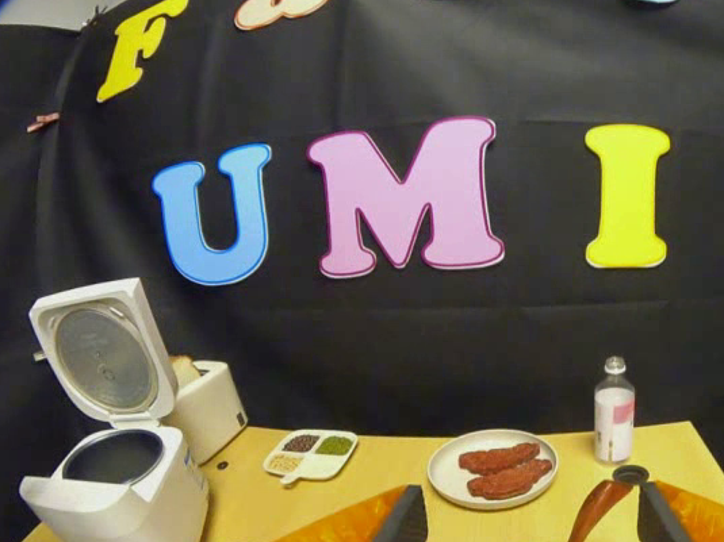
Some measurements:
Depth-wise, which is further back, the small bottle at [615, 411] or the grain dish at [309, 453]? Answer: The grain dish is further.
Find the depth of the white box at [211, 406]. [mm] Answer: I'd say 808 mm.
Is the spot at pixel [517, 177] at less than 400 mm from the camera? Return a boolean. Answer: false
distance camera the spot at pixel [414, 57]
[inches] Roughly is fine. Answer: It's roughly 29 in from the lens.
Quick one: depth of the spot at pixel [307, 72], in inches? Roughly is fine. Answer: I'd say 32 in.
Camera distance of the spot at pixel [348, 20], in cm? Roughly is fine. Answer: I'd estimate 77 cm.
